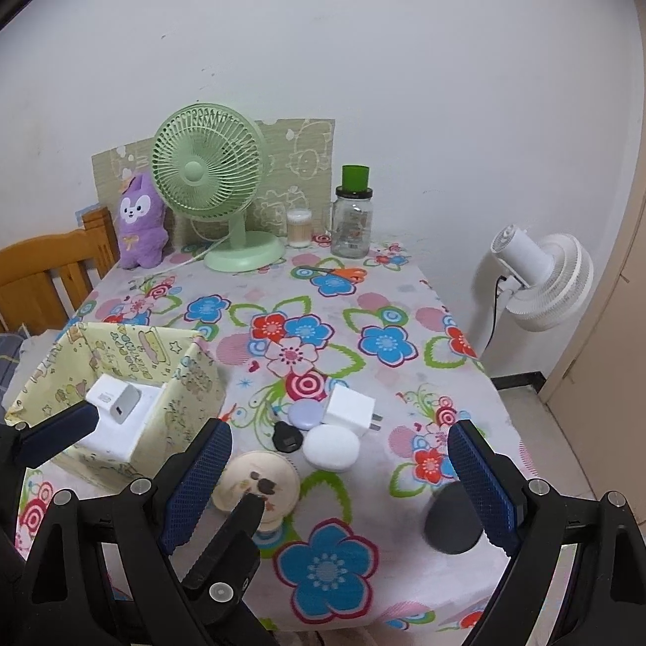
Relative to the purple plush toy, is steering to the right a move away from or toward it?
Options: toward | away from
away from

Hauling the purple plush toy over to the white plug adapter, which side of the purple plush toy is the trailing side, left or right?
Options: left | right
left

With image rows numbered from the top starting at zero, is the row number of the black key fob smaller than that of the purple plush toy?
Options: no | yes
no

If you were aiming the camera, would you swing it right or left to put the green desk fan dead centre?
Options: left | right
left

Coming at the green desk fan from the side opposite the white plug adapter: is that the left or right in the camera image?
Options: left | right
left

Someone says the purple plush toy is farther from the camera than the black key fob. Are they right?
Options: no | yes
yes

